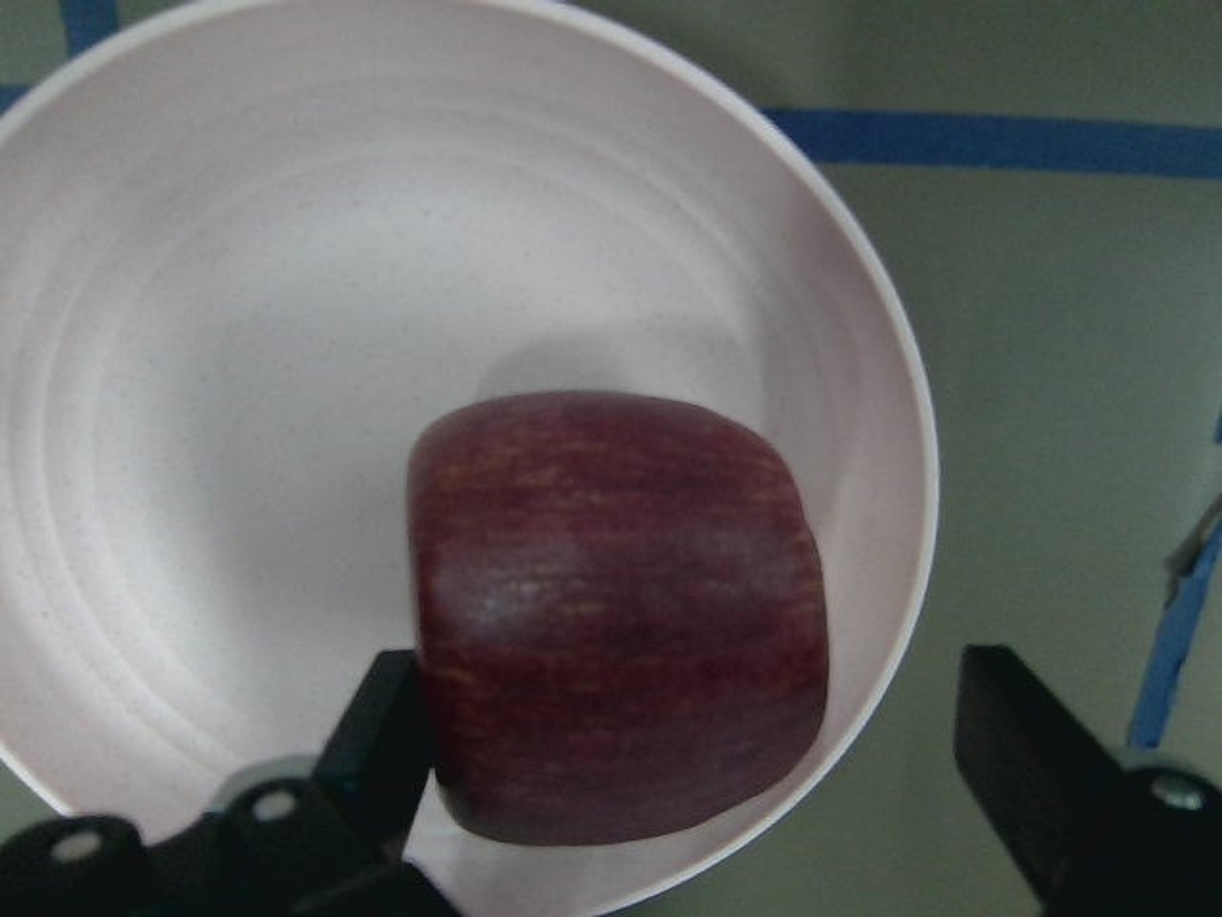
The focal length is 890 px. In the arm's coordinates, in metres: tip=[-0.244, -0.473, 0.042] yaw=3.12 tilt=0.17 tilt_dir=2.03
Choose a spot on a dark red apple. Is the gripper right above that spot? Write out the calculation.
Dark red apple: at (621, 621)
Going straight down, the gripper lands at: (690, 672)
Gap right in the picture: about -0.014 m
Gap up in the picture: about 0.028 m
Picture right, in the arm's axes = (cos(yaw), sin(yaw)) = (cos(3.12), sin(3.12)) = (-1.000, 0.022)
Picture up, in the arm's axes = (-sin(yaw), cos(yaw)) = (-0.022, -1.000)
Move = gap right * picture right + gap up * picture up = -0.014 * (-1.000, 0.022) + 0.028 * (-0.022, -1.000) = (0.013, -0.028) m
Goal = tip + move = (-0.244, -0.473) + (0.013, -0.028) = (-0.231, -0.501) m
Distance to move = sqrt(0.013^2 + (-0.028)^2) = 0.031 m
Lined up (within 0.02 m)? 0.031 >= 0.02, so no
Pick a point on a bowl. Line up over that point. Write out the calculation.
Bowl: at (302, 228)
Going straight down, the gripper lands at: (690, 672)
Gap right in the picture: about -0.069 m
Gap up in the picture: about 0.075 m
Picture right, in the arm's axes = (cos(yaw), sin(yaw)) = (cos(3.12), sin(3.12)) = (-1.000, 0.022)
Picture up, in the arm's axes = (-sin(yaw), cos(yaw)) = (-0.022, -1.000)
Move = gap right * picture right + gap up * picture up = -0.069 * (-1.000, 0.022) + 0.075 * (-0.022, -1.000) = (0.067, -0.077) m
Goal = tip + move = (-0.244, -0.473) + (0.067, -0.077) = (-0.177, -0.550) m
Distance to move = sqrt(0.067^2 + (-0.077)^2) = 0.102 m
Already lined up (within 0.02 m)? 0.102 >= 0.02, so no
